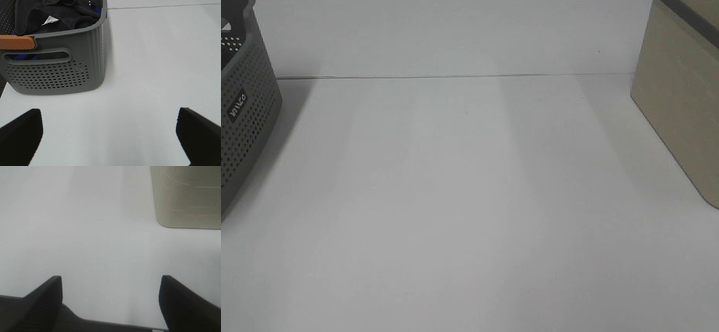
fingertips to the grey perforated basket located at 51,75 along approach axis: 24.1 centimeters
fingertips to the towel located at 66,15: Left: 11.4 centimeters, up: 5.9 centimeters, forward: 39.7 centimeters
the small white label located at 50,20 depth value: 41.3 centimeters
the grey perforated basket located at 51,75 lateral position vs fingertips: Left: 12.0 centimeters
